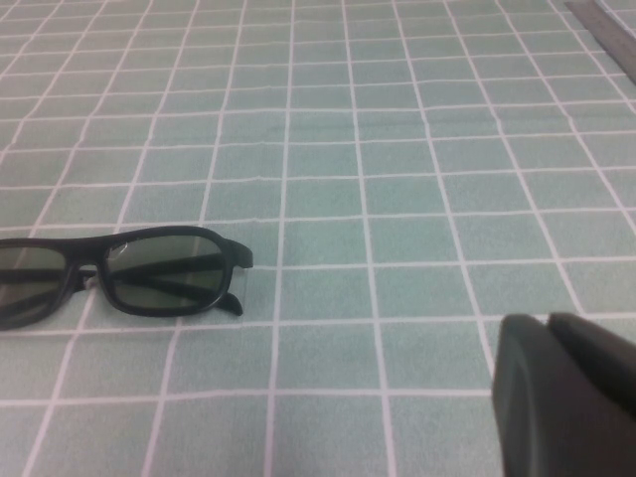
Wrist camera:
the grey strip at 605,26 range from camera: 52.4 cm
pixel 451,186 depth value: 36.4 cm
range pixel 365,185 to the grey strip at 605,26: 31.3 cm
dist pixel 550,426 to pixel 469,167: 31.5 cm
